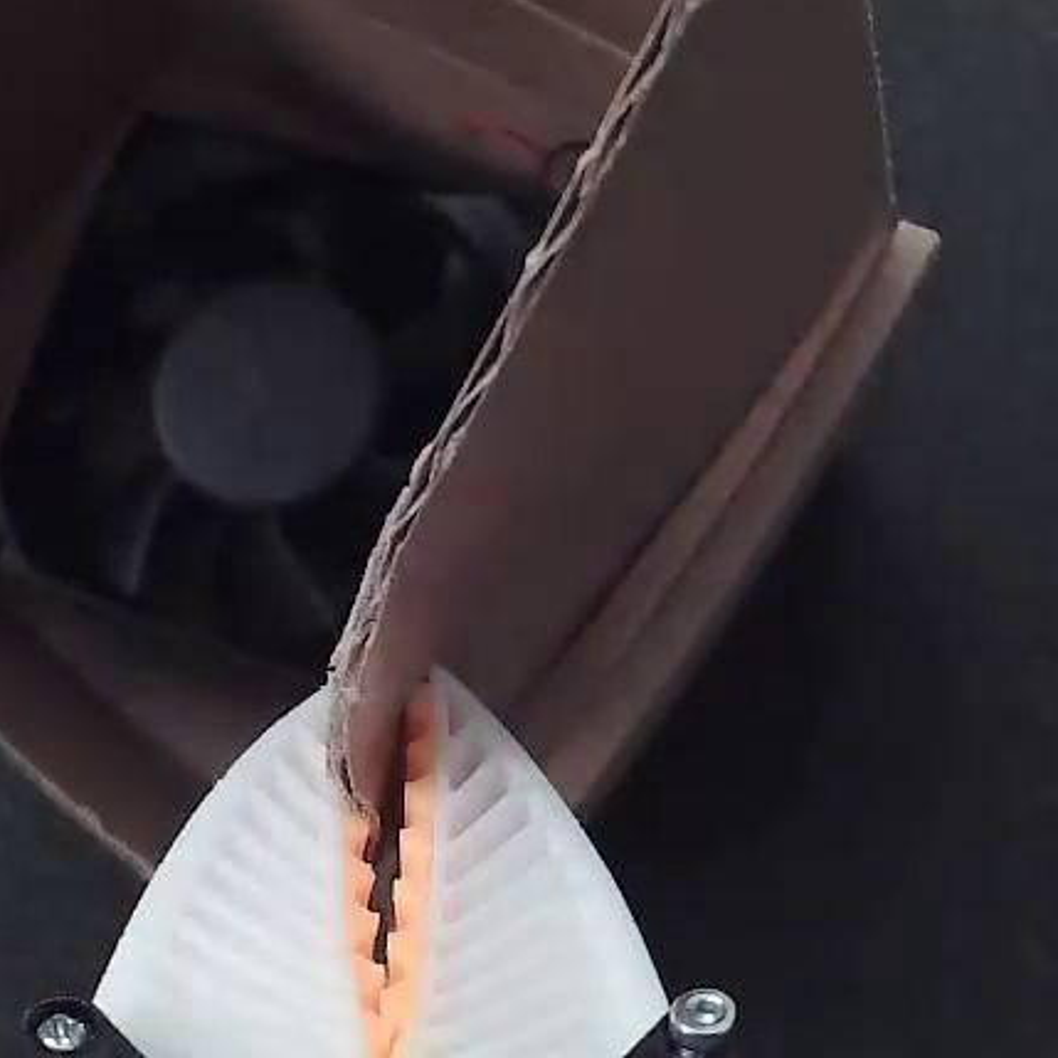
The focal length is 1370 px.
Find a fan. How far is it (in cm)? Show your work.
Position in the image: (265, 336)
Endpoints: (150, 615), (337, 164)
Size in the image = √((337 - 150)² + (615 - 164)²) = 488 px
Physical size ≈ 9.5 cm
Distance from the camera = focal length × physical size / size in the image = 1370 × 9.5 / 488 = 26.7 cm
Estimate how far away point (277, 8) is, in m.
0.24
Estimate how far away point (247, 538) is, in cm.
25.2
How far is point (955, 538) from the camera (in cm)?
24.0
